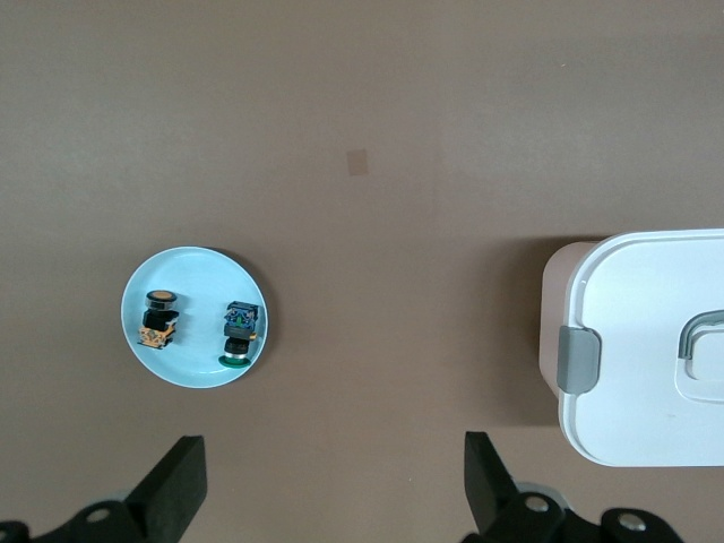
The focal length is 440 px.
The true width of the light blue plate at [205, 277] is 18.5 centimetres.
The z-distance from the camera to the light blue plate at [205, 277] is 55.4 centimetres.
